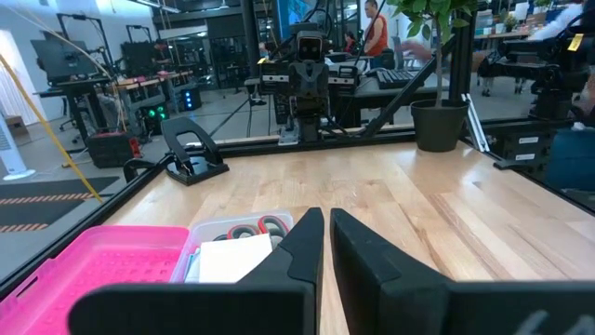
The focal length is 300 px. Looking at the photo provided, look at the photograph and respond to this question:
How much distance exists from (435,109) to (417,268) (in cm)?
61.8

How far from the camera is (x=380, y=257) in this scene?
6.9 centimetres

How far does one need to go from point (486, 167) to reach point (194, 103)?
15.902 feet

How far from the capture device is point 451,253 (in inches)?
13.56

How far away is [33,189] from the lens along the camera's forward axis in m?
3.052

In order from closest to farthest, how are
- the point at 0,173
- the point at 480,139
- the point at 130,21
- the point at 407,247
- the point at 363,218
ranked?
the point at 407,247
the point at 363,218
the point at 480,139
the point at 0,173
the point at 130,21

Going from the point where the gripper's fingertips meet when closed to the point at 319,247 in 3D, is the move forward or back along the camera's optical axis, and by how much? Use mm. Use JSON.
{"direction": "back", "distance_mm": 34}

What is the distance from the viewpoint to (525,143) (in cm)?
72.8

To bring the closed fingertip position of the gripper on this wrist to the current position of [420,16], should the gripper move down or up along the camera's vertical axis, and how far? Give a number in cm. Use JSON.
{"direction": "up", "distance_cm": 30.4}

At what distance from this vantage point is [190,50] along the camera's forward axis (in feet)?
15.531

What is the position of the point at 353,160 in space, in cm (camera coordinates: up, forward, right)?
(2.2, 65.7, 11.8)

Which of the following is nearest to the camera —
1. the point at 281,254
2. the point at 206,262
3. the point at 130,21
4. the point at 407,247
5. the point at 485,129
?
the point at 281,254

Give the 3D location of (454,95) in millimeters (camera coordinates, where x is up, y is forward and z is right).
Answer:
(175, 696, 359)

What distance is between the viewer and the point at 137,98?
168.74 inches

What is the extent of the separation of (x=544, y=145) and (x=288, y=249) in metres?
0.892

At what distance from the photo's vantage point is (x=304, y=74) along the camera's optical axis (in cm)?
53.1

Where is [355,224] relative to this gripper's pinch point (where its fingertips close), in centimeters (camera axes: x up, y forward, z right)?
(0.3, -2.0, 0.6)

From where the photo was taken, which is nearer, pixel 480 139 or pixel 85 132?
pixel 480 139

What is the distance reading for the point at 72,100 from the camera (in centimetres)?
354.8

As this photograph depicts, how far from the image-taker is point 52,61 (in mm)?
3507

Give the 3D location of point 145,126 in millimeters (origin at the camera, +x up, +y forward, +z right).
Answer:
(625, 4217, -2172)

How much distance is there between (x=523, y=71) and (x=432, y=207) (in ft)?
1.859

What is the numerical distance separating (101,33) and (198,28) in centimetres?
132.1

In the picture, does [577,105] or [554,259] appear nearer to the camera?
[554,259]

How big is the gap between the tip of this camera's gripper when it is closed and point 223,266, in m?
0.218

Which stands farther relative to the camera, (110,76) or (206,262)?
(110,76)

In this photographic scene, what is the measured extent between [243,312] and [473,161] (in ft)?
2.142
